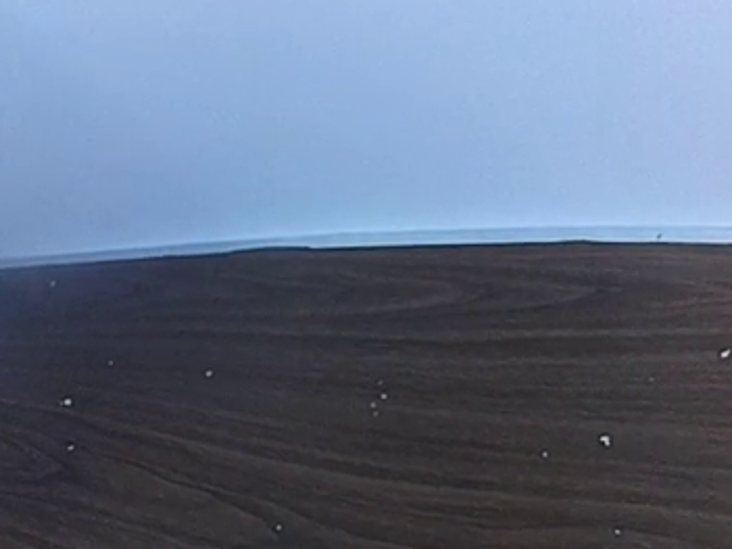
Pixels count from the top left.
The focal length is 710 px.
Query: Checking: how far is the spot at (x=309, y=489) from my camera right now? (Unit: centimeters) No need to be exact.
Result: 38 cm.
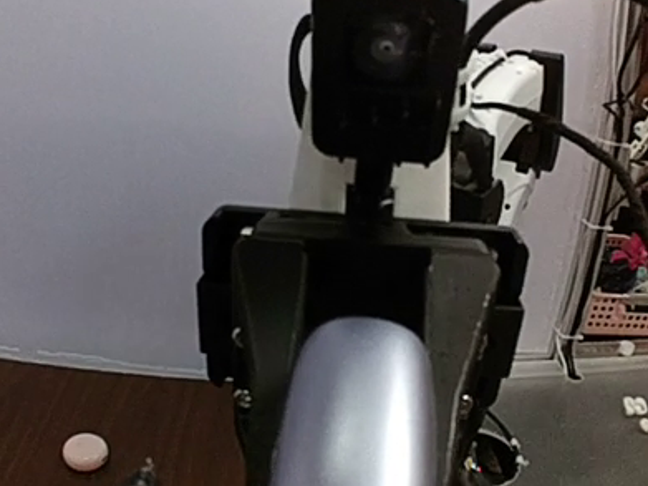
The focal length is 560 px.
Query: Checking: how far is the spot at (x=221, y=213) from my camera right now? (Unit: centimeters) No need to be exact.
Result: 17 cm.
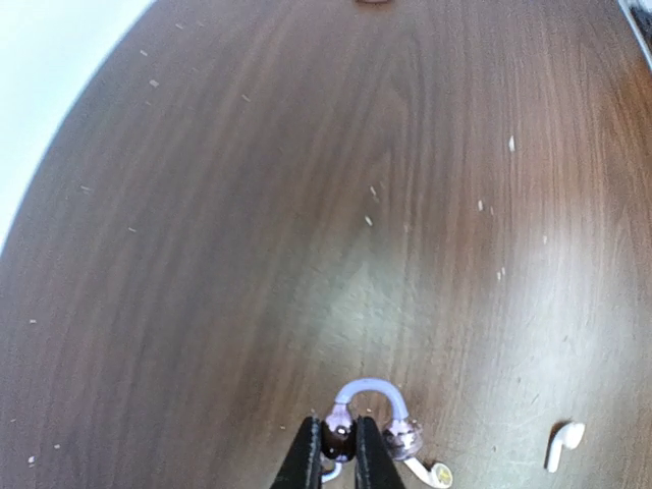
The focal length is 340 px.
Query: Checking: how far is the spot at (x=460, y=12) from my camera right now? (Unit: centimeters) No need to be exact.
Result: 28 cm.
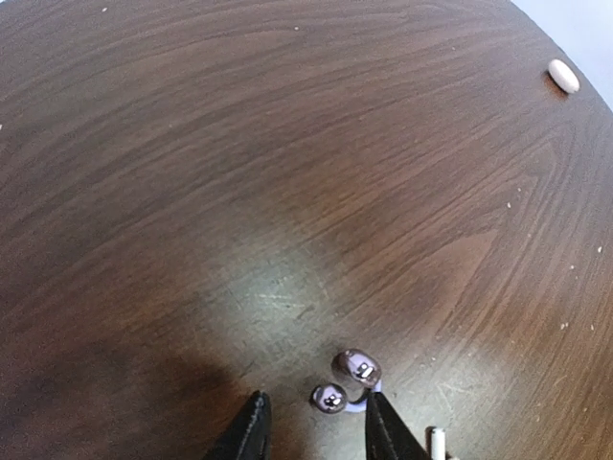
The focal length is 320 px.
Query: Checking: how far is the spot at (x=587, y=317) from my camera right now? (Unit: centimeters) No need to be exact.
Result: 17 cm.
